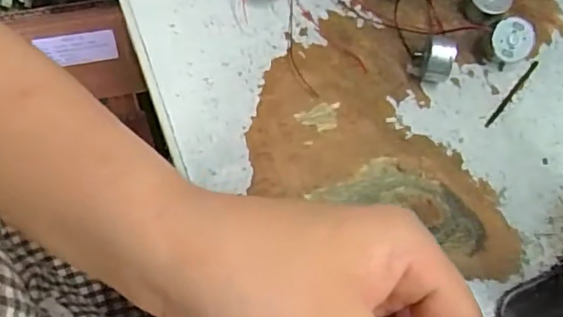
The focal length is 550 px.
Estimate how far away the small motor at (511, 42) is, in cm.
30.2
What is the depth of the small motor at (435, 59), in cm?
29.2
